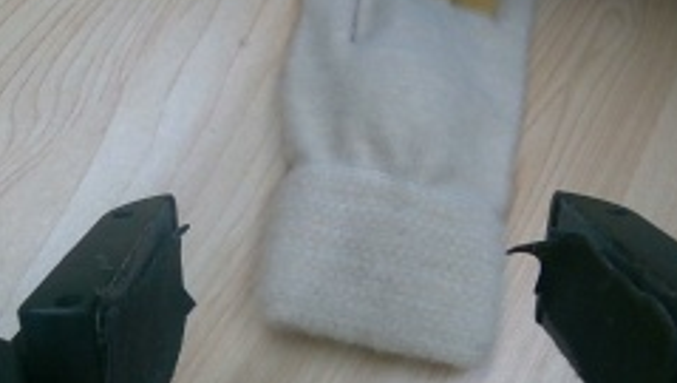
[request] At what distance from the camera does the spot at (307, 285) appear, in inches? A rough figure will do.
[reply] Approx. 7 inches
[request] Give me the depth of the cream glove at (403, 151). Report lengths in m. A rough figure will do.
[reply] Approx. 0.21 meters
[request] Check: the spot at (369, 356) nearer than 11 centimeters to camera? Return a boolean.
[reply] False
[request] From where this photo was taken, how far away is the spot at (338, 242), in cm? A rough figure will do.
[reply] Approx. 19 centimeters
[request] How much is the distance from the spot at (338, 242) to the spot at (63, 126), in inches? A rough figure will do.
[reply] Approx. 4 inches
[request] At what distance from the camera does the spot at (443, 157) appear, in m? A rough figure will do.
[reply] Approx. 0.21 meters
